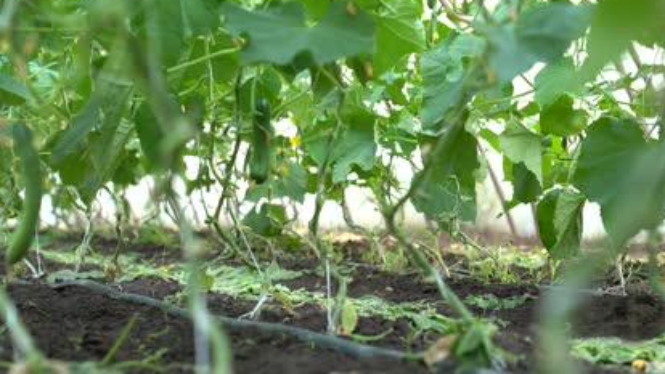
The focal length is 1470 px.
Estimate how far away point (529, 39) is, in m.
1.697
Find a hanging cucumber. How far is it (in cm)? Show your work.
Location: (29, 195)
Edges: (21, 259), (28, 127)
Size in pixels = √((28 − 21)² + (259 − 127)²) = 132 px
Physical size ≈ 16.8 cm
Distance from the camera = focal length × physical size ÷ size in pixels = 1470 × 16.8 ÷ 132 = 187.1 cm
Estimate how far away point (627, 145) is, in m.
2.295
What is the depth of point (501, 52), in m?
1.551
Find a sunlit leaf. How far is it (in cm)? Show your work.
Location: (301, 36)
Edges: (230, 31), (373, 36)
Size in pixels = √((373 − 230)² + (36 − 31)²) = 143 px
Physical size ≈ 17.3 cm
Distance from the camera = focal length × physical size ÷ size in pixels = 1470 × 17.3 ÷ 143 = 177.8 cm
